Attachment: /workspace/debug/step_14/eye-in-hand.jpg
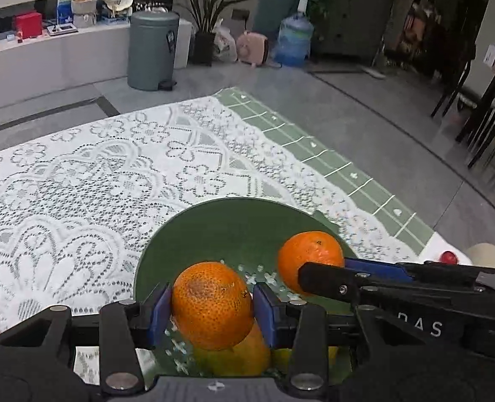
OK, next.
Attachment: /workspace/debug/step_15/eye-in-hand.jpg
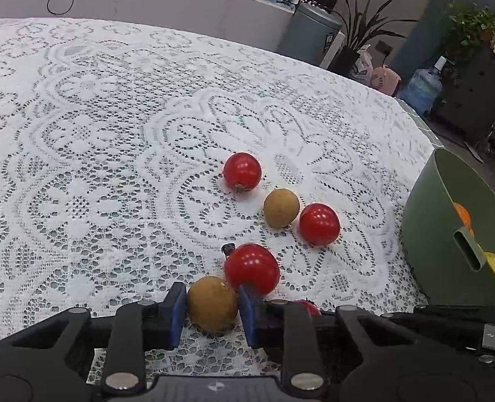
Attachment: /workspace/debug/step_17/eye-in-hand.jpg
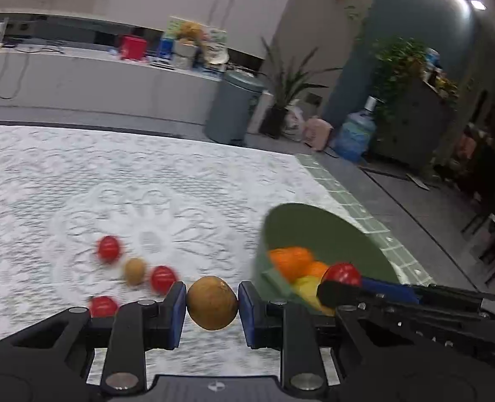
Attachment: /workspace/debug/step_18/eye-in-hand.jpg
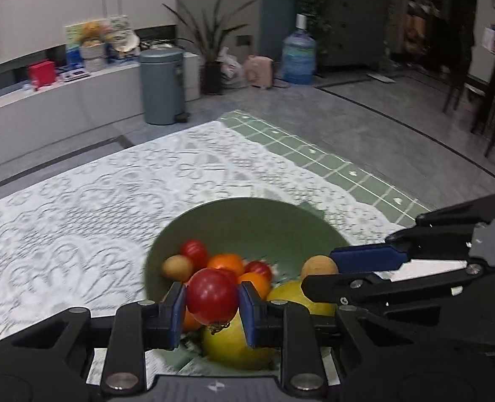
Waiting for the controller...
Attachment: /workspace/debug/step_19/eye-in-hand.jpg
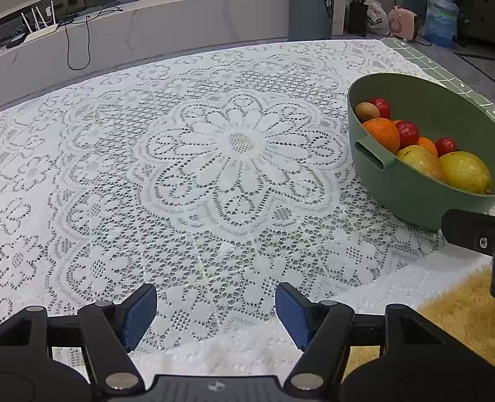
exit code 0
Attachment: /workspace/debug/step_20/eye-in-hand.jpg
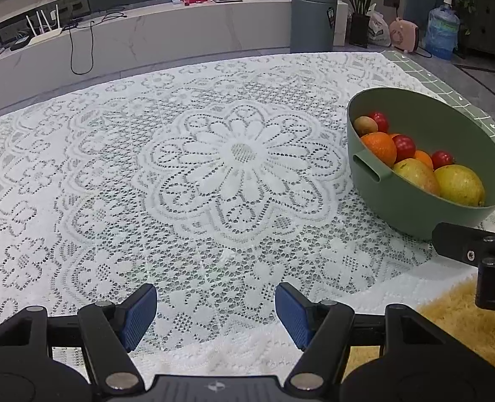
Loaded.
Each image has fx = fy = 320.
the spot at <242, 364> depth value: 20.8 centimeters.
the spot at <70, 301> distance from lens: 23.4 centimeters.
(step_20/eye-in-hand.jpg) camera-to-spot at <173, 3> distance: 150.7 centimeters.
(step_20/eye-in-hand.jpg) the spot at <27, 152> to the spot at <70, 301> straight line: 28.5 centimeters.
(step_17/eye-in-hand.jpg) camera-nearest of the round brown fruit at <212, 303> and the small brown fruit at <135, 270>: The round brown fruit.
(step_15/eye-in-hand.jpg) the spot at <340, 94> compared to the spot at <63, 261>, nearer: The spot at <63, 261>.
